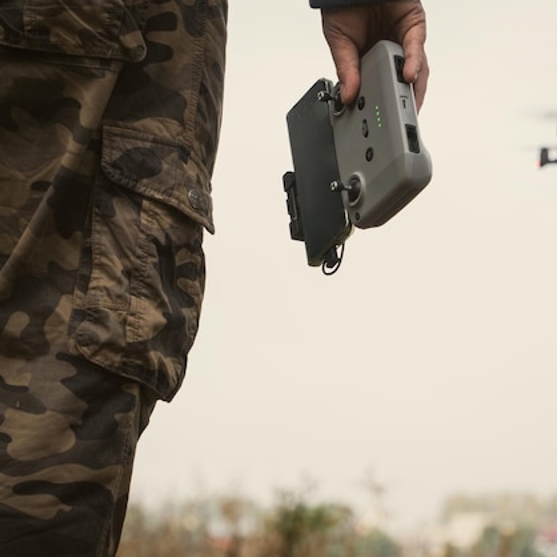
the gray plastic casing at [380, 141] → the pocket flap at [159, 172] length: 19 cm
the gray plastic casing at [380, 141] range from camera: 125 cm
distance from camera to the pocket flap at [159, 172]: 115 cm
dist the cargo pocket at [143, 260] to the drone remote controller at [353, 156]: 24 cm
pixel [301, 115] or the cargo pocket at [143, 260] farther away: pixel [301, 115]
